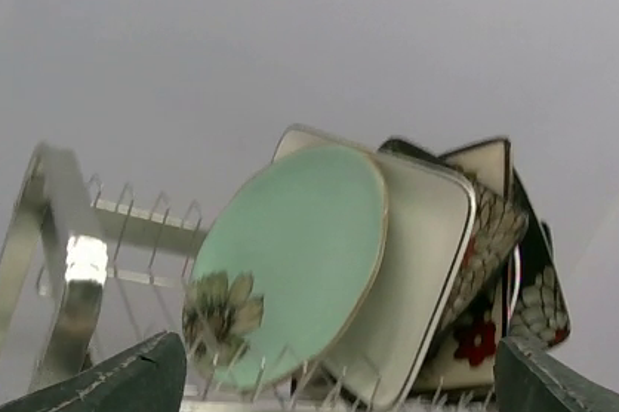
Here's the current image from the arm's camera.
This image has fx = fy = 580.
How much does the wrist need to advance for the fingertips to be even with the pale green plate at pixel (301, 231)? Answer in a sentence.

Moving straight along its axis, the tool tip reaches the level of the pale green plate at pixel (301, 231) after 0.216 meters.

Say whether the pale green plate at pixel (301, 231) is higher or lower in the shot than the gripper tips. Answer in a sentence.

The pale green plate at pixel (301, 231) is higher in the shot.

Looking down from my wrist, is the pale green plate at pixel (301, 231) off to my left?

Yes

